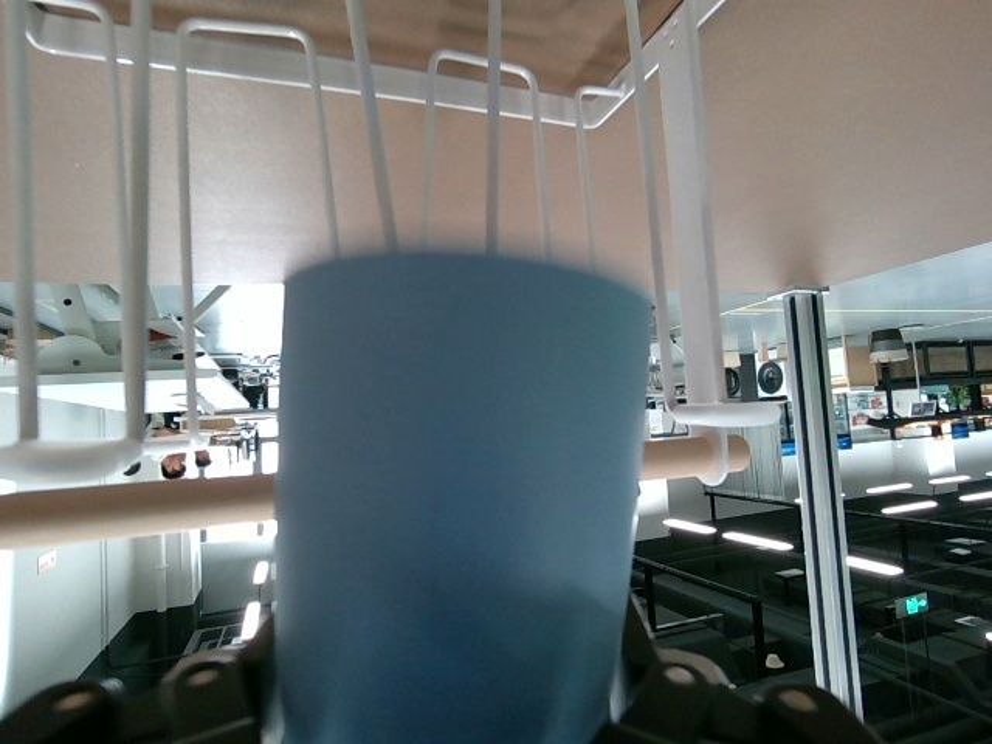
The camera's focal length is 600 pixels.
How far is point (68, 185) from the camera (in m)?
0.34
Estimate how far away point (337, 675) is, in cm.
9.9
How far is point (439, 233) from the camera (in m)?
0.45
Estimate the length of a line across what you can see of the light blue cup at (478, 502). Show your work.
Actual size ≈ 6.3 cm
Endpoints: (279, 495), (633, 508)
Size in the image = √((633 − 279)² + (508 − 495)²) = 354 px
